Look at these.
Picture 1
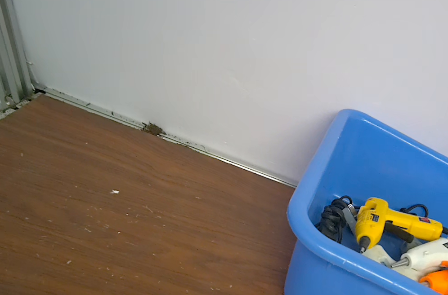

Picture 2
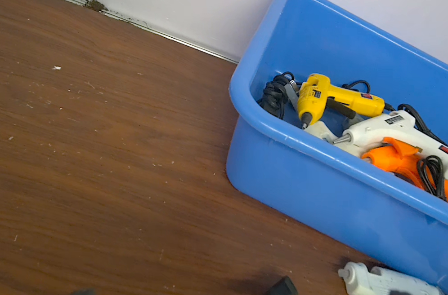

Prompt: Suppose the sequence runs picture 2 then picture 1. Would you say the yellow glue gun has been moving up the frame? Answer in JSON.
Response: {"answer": "no"}

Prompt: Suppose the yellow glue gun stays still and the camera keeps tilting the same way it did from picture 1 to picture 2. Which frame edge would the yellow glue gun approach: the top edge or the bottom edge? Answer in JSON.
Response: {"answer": "the top edge"}

